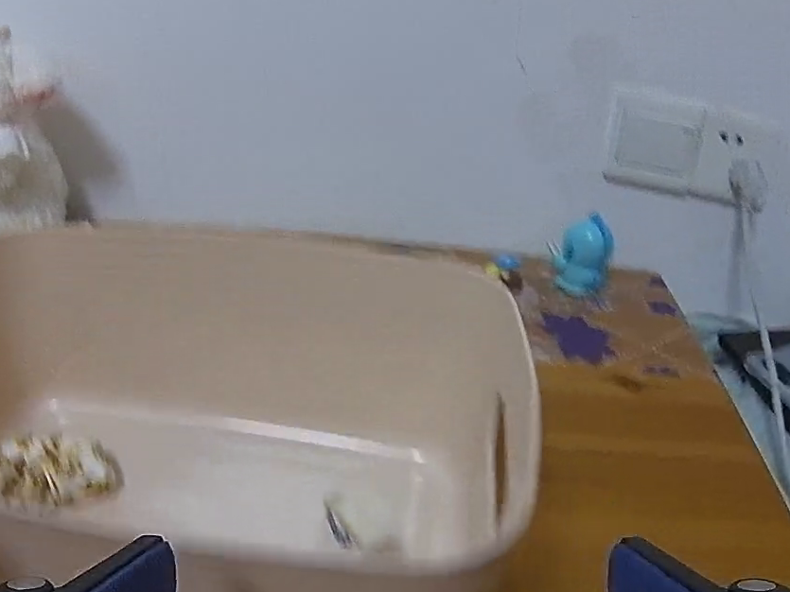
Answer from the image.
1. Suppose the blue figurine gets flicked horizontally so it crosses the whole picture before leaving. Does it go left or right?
left
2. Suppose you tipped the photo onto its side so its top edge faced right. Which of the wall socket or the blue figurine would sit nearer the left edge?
the blue figurine
